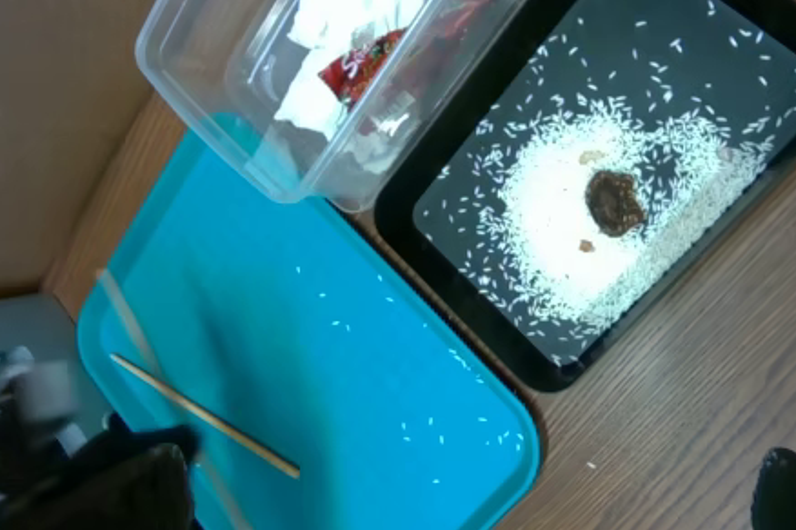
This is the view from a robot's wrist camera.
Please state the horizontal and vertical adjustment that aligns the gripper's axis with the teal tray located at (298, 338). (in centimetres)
left: 14.5 cm; down: 19.1 cm
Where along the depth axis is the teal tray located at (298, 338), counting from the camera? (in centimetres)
roughly 49.3 cm
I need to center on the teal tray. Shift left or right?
left
